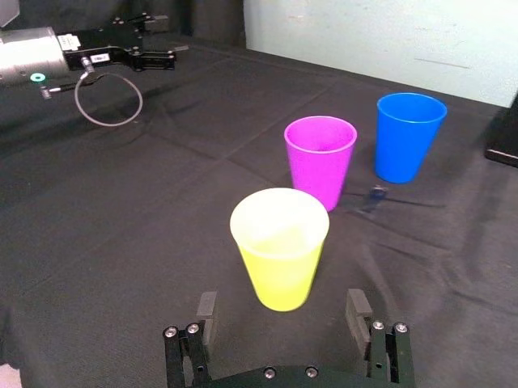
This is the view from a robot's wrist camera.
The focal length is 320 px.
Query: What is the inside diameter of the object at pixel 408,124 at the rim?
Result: Around 6.0 centimeters.
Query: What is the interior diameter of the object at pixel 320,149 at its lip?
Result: Around 6.0 centimeters.
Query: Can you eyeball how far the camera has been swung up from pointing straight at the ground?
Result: Around 48°.
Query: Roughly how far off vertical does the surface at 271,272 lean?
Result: Around 7°.
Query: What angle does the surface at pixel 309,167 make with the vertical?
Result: Around 8°.
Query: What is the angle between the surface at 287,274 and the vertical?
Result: Around 7°.
